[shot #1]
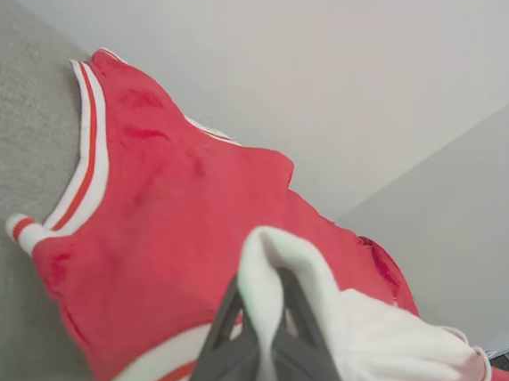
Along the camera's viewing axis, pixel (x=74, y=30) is 469 mm out.
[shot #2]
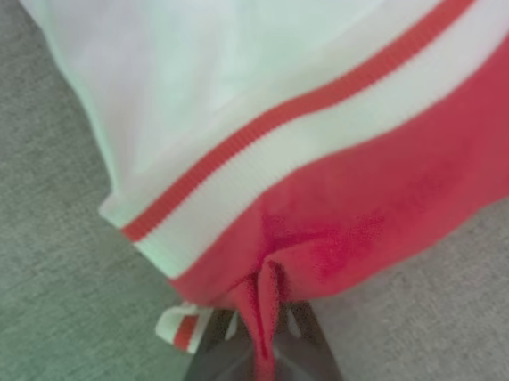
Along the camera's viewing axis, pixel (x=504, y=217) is 104 mm out.
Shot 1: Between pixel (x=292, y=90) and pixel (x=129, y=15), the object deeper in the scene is pixel (x=292, y=90).
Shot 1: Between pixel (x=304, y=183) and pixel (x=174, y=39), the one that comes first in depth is pixel (x=174, y=39).
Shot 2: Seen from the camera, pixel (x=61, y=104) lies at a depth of 103 mm.
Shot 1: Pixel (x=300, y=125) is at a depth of 611 mm.
